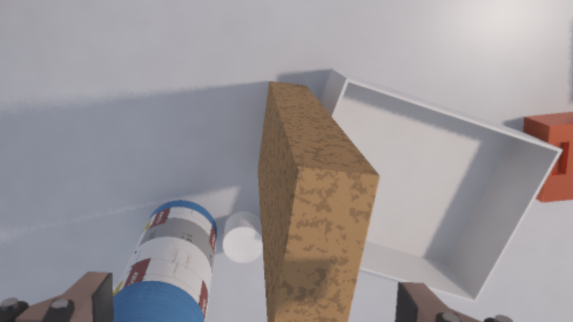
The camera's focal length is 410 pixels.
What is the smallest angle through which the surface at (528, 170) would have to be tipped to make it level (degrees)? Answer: 90°
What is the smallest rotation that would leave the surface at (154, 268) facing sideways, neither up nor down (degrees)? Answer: 0°
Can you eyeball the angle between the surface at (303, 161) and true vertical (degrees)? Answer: 0°
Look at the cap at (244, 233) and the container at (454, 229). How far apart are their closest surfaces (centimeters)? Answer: 1.6 centimeters
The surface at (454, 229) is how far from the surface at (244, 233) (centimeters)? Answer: 20.4 centimeters
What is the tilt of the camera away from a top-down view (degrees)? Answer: 21°
